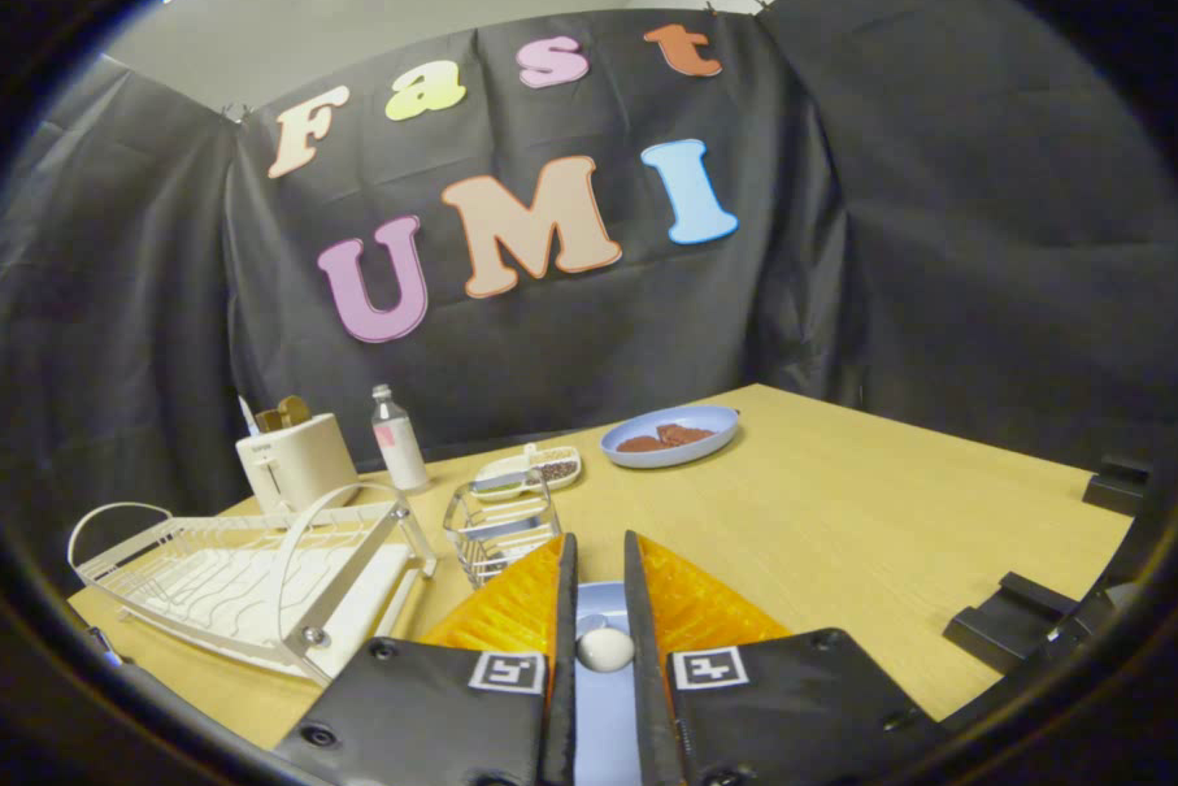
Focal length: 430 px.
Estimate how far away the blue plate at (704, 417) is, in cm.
63.3
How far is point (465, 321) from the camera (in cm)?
94.8
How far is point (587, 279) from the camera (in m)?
0.946
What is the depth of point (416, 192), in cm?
89.7
